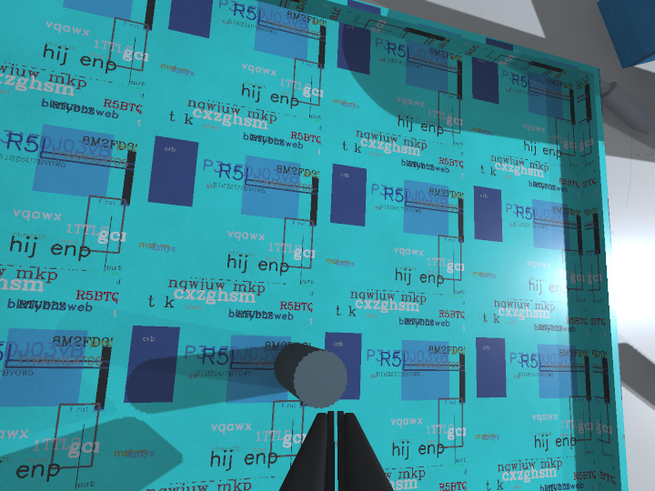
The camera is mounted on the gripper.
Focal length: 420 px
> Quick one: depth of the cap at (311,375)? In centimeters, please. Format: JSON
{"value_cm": 12.3}
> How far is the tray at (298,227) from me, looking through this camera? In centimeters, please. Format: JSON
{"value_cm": 16.1}
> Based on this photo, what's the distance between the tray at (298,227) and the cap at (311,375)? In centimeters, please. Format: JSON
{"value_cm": 5.8}
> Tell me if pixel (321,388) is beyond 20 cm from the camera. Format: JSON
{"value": false}
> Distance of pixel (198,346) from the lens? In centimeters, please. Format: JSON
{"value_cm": 14.4}
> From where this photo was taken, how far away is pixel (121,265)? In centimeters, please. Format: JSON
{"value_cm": 14.0}
